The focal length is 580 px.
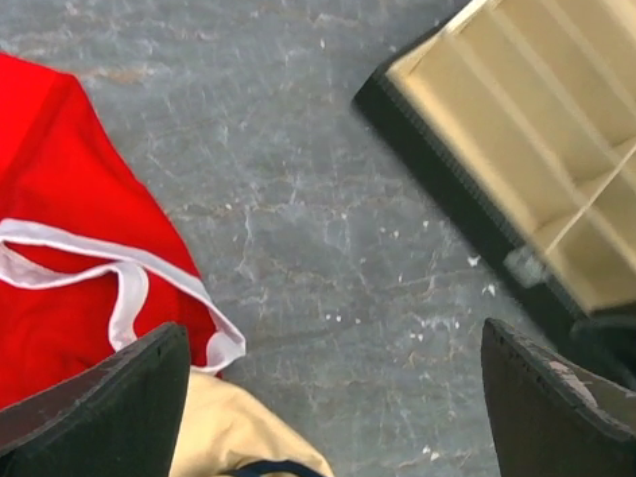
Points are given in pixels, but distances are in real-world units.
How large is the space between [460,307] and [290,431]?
0.547 feet

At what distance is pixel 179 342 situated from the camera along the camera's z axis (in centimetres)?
14.0

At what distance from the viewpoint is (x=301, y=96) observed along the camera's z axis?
0.424 meters

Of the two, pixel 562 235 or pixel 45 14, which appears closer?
pixel 45 14

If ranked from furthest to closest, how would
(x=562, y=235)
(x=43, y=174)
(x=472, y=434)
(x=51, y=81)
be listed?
(x=562, y=235), (x=472, y=434), (x=51, y=81), (x=43, y=174)

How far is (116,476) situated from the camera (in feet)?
0.328

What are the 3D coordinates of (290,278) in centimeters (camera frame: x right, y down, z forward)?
(-1.8, 2.6, 38.1)

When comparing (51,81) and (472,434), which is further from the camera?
(472,434)

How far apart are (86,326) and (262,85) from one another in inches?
8.04

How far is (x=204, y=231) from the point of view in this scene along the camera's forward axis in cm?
37.2

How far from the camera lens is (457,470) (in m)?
0.378

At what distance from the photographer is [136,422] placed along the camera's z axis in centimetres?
11.0

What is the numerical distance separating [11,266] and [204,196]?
12.1 cm

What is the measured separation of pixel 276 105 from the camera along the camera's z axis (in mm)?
415

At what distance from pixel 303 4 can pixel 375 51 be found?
64 millimetres

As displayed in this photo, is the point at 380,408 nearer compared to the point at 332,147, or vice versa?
the point at 380,408

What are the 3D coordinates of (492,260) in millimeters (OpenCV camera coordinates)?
(129, 17, 427)

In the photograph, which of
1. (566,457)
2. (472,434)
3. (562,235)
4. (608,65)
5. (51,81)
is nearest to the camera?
(566,457)

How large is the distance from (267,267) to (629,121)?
12.23 inches

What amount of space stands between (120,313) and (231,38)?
220mm

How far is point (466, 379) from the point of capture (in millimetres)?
400

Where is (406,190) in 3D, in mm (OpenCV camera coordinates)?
(65, -35, 429)

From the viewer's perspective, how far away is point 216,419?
0.303m
